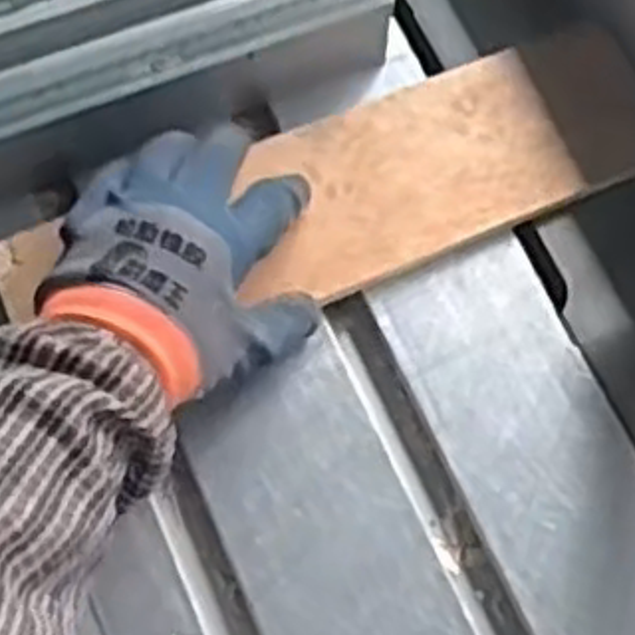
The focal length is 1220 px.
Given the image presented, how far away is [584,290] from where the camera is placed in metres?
0.601

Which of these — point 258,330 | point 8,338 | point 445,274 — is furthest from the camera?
point 445,274

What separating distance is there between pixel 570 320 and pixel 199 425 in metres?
0.187

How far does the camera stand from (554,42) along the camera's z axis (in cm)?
63.7

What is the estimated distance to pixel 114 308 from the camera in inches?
19.64

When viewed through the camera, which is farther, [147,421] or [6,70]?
[6,70]

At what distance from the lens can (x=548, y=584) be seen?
54.4 centimetres

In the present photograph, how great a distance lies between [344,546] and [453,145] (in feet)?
0.680

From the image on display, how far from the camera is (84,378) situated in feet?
1.492

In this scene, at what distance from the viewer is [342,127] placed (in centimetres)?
60.8

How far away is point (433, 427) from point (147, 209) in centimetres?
16.6

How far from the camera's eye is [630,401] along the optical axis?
0.588 metres

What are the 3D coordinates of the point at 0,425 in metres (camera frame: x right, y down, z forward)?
(-0.106, 0.036, 0.416)

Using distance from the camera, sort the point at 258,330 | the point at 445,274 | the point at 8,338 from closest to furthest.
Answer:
the point at 8,338, the point at 258,330, the point at 445,274

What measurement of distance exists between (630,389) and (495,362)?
6.9 cm

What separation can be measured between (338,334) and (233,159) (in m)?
0.100

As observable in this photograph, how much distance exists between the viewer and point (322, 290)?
577 millimetres

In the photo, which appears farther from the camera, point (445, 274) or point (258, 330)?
point (445, 274)

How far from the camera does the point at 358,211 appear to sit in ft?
1.942

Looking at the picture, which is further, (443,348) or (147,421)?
(443,348)

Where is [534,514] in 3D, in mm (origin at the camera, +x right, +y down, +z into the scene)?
(99, 90, 554)

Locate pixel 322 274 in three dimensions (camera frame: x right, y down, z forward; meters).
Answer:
(0.003, -0.021, 0.582)
